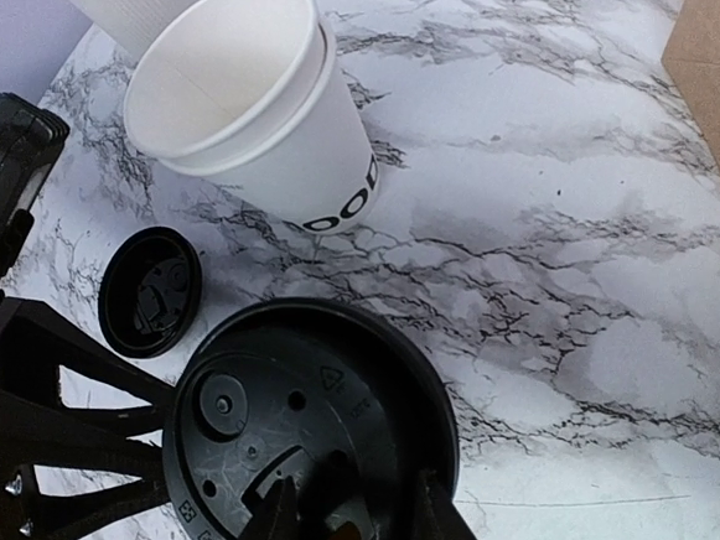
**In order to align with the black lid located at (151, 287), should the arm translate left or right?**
Left

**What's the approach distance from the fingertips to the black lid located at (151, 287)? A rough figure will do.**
19 centimeters

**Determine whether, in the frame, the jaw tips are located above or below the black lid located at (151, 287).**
Below

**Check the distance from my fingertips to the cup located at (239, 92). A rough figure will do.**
19 centimeters

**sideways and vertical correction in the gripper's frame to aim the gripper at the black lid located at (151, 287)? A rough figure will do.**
Left by 14 centimeters, then down by 4 centimeters

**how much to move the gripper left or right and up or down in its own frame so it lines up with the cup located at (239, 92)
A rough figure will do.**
Left by 6 centimeters, then up by 9 centimeters

